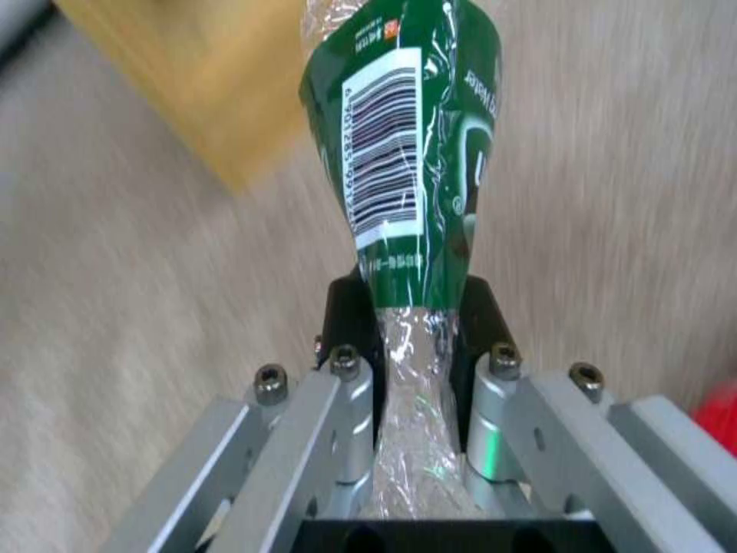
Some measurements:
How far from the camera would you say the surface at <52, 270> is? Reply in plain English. About 43.3cm.
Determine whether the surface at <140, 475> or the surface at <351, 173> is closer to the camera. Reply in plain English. Closer: the surface at <351, 173>
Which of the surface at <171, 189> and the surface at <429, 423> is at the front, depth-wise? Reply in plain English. The surface at <429, 423> is closest.
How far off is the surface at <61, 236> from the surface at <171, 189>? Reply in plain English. Close to 15.8cm.
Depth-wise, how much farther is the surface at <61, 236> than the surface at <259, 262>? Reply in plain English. 9.0cm behind.
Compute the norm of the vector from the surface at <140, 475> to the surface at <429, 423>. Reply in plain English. Around 32.8cm.
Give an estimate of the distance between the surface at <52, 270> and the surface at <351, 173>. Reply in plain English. roughly 49.0cm
